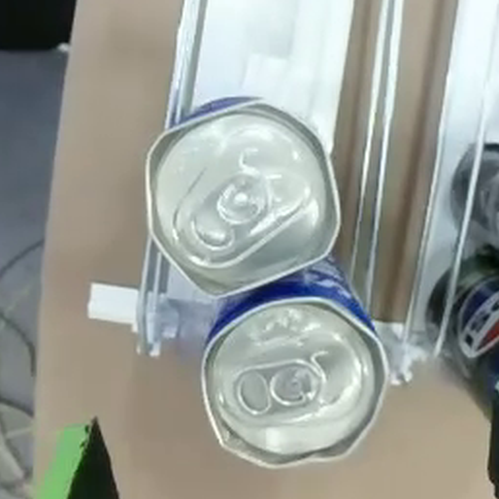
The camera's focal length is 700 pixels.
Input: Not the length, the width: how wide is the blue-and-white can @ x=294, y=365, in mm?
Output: 50 millimetres.
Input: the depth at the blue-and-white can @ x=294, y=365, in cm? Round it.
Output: 19 centimetres.
